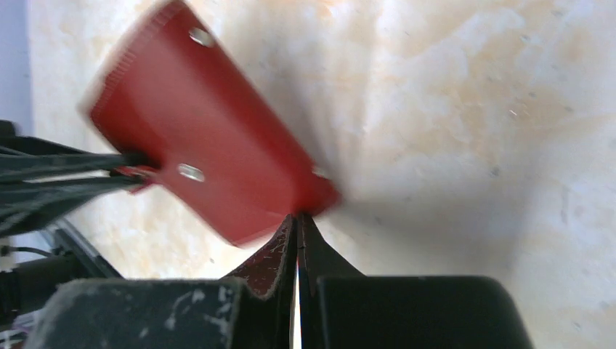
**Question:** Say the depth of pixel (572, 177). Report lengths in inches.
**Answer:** 3.8 inches

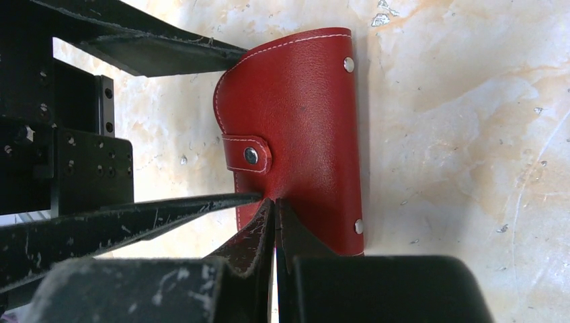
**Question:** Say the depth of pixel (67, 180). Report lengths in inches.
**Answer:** 5.1 inches

